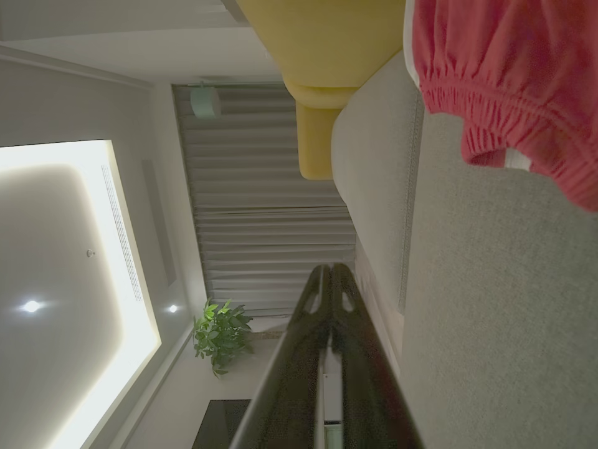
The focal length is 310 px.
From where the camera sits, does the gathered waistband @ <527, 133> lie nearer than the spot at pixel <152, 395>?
Yes.
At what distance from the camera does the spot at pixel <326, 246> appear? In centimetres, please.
~389.1 cm.
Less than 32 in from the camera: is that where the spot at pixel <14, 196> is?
No.
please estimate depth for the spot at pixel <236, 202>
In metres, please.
~3.843 m.
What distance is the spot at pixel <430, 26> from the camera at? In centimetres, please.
~15.9 cm.
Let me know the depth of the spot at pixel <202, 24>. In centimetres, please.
~168.0 cm.
